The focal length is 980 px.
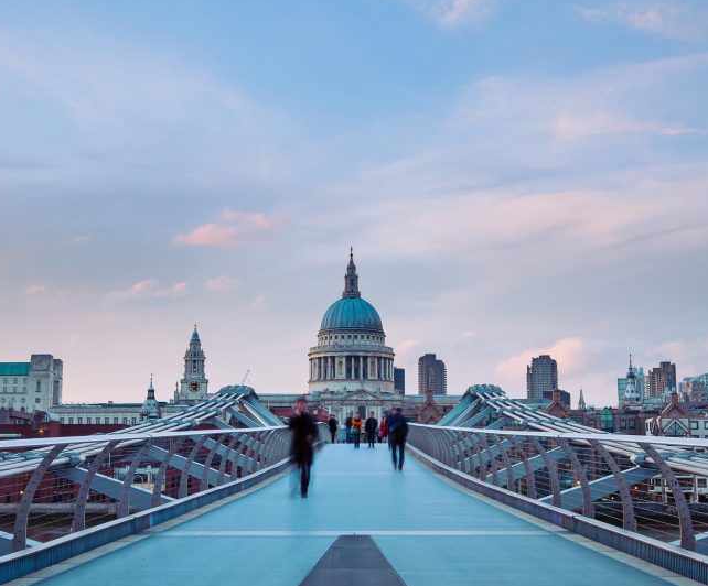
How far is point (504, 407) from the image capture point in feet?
92.3

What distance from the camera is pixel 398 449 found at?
24.0 m

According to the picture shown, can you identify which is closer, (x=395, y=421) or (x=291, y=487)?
(x=291, y=487)

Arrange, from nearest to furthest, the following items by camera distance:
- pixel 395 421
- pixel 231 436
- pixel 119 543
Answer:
1. pixel 119 543
2. pixel 231 436
3. pixel 395 421

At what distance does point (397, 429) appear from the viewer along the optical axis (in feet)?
70.2

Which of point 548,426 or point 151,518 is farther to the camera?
point 548,426

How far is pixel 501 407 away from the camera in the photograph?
90.0 feet

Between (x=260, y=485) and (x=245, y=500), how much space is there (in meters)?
3.59

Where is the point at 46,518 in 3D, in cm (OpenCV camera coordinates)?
(-1100, 809, 3510)

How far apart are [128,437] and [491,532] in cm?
370

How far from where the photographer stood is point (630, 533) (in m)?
8.14

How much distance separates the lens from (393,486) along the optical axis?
16623 mm

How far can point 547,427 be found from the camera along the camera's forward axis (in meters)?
17.9

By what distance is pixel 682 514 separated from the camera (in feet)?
22.8

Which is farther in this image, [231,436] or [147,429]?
[147,429]

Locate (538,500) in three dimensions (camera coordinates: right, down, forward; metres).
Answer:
(2.18, 2.46, 11.61)

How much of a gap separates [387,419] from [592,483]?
13.3 m

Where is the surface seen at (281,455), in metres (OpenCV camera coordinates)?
(-1.90, 4.28, 25.74)

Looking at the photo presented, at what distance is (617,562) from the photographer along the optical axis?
299 inches

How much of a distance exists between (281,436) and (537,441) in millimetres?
15224

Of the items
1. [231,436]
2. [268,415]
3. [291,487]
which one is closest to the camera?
[291,487]

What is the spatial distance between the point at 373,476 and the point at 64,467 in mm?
9573

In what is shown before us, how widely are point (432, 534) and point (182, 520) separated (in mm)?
2920
